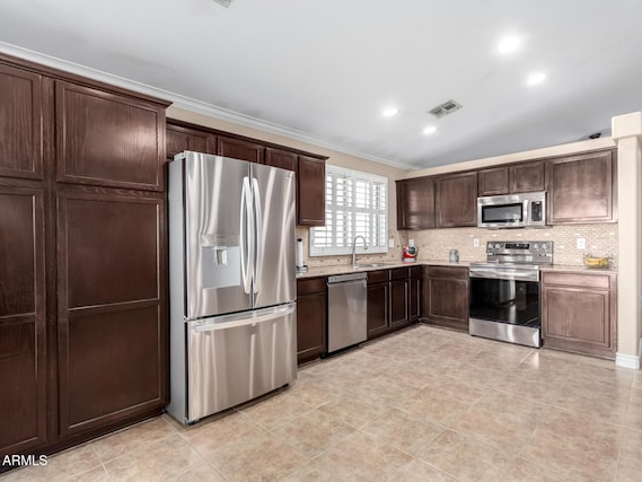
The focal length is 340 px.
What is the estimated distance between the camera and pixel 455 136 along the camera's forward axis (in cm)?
501

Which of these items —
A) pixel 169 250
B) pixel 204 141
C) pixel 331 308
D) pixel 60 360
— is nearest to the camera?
pixel 60 360

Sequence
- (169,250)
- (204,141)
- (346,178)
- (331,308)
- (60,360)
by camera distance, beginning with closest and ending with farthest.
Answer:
(60,360), (169,250), (204,141), (331,308), (346,178)

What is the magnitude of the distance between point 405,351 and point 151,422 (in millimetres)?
2657

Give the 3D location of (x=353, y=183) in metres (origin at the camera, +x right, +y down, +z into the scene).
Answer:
(0.51, -0.88, 5.18)

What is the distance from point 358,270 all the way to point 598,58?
10.7 ft

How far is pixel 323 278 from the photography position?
12.0 feet

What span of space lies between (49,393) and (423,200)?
5135 millimetres

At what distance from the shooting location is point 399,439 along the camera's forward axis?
7.20ft

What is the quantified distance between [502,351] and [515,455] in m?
2.12

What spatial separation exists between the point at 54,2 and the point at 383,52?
242 cm

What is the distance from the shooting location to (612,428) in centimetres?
226

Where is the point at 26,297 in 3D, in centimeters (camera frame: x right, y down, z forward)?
(-168, 32, 197)

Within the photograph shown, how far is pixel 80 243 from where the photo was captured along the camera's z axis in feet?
7.07

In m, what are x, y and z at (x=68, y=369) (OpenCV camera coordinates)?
(-1.54, 0.79, 2.10)

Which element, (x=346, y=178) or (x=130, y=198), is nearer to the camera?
(x=130, y=198)

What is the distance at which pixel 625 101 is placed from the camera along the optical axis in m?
4.11

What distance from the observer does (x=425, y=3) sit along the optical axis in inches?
100

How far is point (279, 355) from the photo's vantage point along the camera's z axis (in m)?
2.89

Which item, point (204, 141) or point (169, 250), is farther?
point (204, 141)

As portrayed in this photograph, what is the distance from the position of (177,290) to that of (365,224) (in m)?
3.42

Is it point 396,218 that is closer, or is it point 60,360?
point 60,360

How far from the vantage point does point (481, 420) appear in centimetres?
240
